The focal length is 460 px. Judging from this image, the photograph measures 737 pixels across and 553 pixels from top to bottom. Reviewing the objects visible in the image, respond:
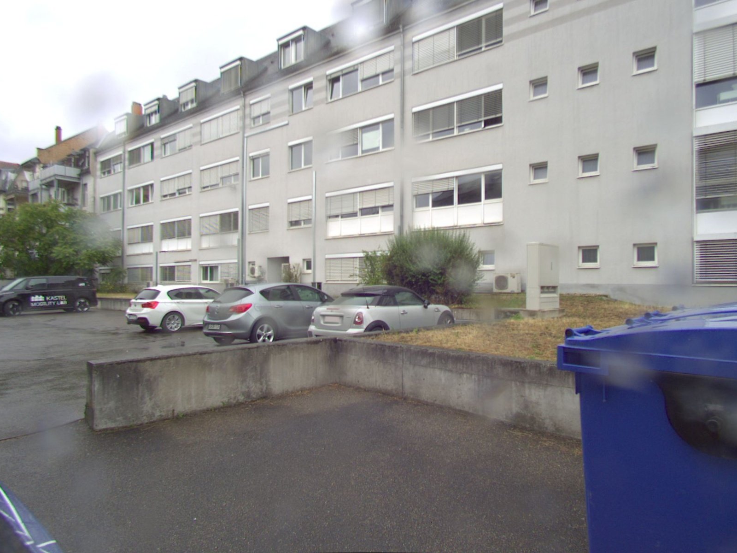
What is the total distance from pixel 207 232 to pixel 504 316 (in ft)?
76.9

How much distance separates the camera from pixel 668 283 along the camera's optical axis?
14163mm

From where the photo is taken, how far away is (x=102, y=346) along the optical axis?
11462mm

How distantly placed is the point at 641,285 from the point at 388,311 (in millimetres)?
9986

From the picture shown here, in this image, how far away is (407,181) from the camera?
20.3 metres

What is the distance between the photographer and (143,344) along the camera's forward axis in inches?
465

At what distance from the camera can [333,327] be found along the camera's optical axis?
8916 millimetres

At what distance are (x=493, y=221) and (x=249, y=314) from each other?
441 inches

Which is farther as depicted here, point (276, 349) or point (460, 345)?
point (276, 349)

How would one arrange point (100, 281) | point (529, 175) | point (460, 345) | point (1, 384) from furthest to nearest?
point (100, 281), point (529, 175), point (1, 384), point (460, 345)

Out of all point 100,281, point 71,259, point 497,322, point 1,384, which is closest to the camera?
point 1,384

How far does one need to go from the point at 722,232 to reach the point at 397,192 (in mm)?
11893

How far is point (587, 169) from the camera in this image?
1595 centimetres

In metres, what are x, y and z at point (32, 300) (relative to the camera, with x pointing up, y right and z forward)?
(-1.17, -16.56, 22.87)

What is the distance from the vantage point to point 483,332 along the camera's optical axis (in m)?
7.52

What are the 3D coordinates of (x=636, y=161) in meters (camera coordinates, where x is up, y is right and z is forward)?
(3.65, 8.81, 14.97)

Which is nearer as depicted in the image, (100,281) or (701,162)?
(701,162)

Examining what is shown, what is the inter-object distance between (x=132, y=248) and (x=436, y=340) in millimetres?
36172

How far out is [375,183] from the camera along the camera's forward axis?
70.1 ft

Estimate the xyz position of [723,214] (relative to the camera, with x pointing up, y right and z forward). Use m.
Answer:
(1.77, 10.44, 13.39)

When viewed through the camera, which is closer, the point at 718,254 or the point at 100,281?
the point at 718,254

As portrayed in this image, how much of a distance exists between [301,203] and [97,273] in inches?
1020

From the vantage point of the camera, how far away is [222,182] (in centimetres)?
2948
